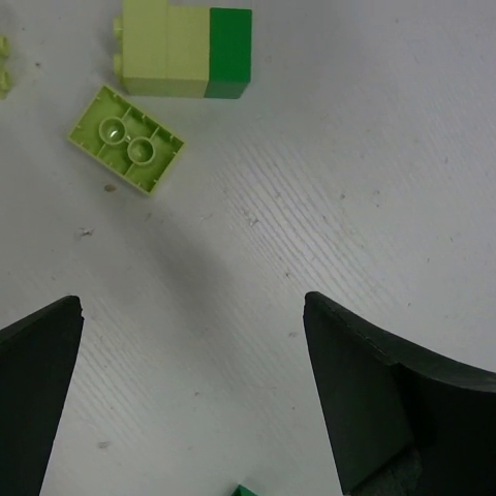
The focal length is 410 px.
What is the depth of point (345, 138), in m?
0.222
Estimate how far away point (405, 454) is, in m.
0.074
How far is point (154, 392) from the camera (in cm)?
22.9
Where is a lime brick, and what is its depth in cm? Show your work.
Position in the image: (114, 131)
Edge pixels: (84, 110), (167, 170)
Apparent span = sqrt((167 - 84)**2 + (170 - 110)**2) = 102 px
Actual span ~ 4.7 cm
Depth = focal length * actual span / apparent span = 410 * 4.7 / 102 = 18.9 cm
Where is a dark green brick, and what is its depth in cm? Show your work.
Position in the image: (230, 25)
Edge pixels: (209, 52), (252, 55)
Apparent span = sqrt((252 - 209)**2 + (55 - 52)**2) = 43 px
Actual span ~ 1.9 cm
Depth = focal length * actual span / apparent span = 410 * 1.9 / 43 = 18.1 cm
